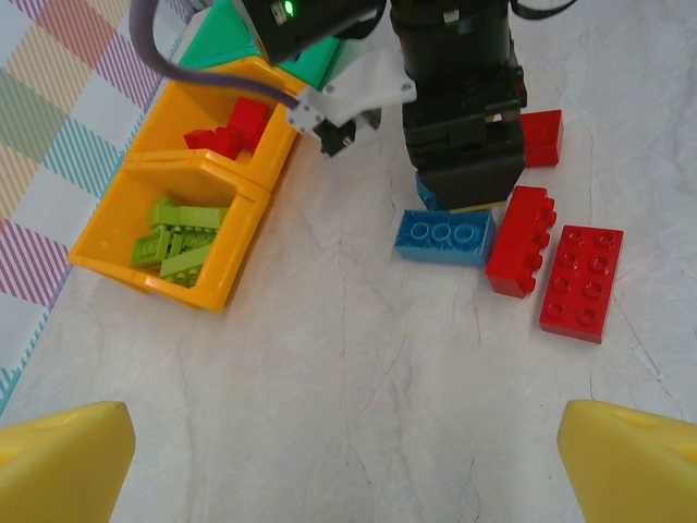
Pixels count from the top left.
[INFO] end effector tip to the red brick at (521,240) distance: 20.1 centimeters
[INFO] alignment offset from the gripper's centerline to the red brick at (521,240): right 10.7 centimeters, then down 2.8 centimeters
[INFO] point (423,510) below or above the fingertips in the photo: below
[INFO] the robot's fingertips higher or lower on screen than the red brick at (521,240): lower
